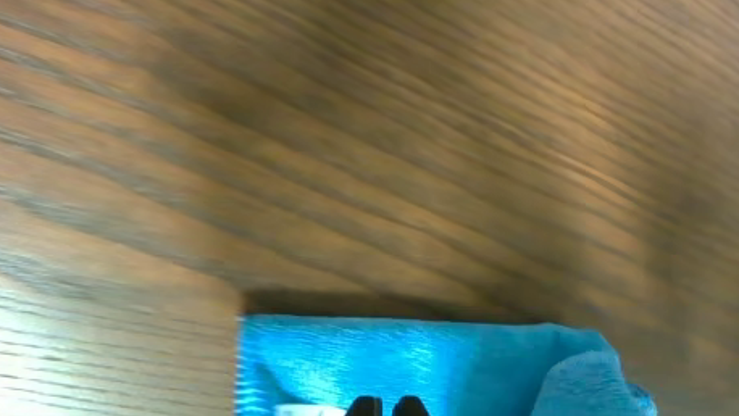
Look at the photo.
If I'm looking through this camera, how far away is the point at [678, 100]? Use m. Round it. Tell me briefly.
Relative to the camera, the point at [678, 100] sits at a depth of 0.24 meters.
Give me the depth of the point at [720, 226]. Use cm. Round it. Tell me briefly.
The depth of the point at [720, 226] is 26 centimeters.
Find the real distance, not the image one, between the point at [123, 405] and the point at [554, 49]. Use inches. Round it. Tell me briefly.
The straight-line distance between the point at [123, 405] and the point at [554, 49] is 8 inches.
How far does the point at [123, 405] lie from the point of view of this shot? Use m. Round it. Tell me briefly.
From the viewpoint of this photo, the point at [123, 405] is 0.16 meters away.
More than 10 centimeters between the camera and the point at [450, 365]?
Yes
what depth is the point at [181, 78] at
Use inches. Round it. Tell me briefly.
Looking through the camera, the point at [181, 78] is about 6 inches away.
